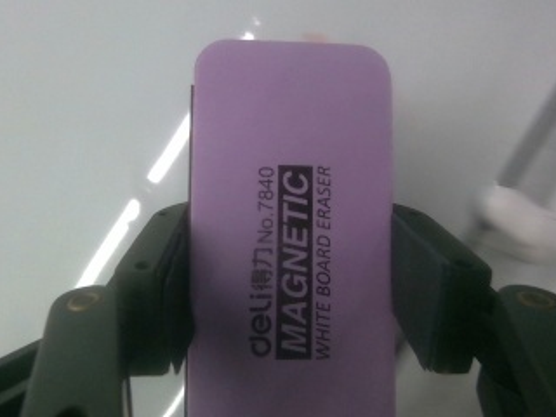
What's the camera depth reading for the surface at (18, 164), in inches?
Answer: 6.4 inches
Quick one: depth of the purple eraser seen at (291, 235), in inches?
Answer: 3.3 inches
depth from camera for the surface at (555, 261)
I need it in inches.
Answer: 5.3 inches
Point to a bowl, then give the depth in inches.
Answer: I can't tell, because I don't see any bowl.
